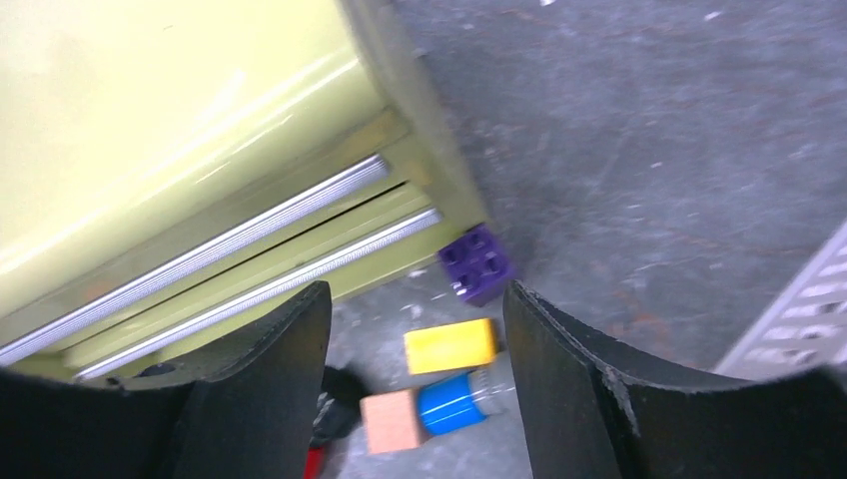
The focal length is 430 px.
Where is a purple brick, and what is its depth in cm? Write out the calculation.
Pixel: (474, 261)
Opposite edges: (451, 282), (502, 251)
Apparent size = sqrt((502 - 451)^2 + (282 - 251)^2) = 60 px
Real size ≈ 3.1 cm
Distance = focal length * real size / apparent size = 430 * 3.1 / 60 = 22.2 cm
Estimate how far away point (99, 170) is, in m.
0.123
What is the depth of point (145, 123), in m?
0.119
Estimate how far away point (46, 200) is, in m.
0.129
